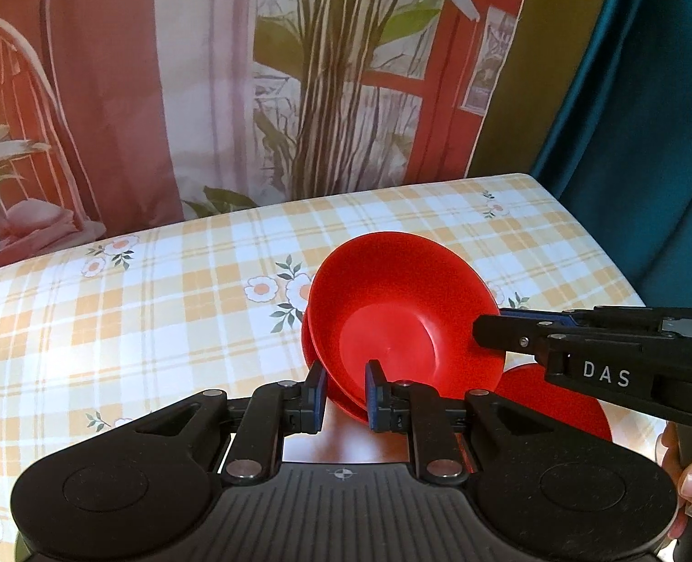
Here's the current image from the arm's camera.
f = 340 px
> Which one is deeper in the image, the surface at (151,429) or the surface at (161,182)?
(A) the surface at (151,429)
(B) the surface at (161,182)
B
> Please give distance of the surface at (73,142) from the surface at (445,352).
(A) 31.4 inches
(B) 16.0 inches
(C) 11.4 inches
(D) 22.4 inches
B
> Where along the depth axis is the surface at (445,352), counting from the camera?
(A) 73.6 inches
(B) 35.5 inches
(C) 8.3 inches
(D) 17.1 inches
C
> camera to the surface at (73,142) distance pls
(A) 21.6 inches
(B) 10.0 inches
B
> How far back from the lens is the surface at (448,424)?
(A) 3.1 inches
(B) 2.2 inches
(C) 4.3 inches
A
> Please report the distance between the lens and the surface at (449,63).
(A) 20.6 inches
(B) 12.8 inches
B
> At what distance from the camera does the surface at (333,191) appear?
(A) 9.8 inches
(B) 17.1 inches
B
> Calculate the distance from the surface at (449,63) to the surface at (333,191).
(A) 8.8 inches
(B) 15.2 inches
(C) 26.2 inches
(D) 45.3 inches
A
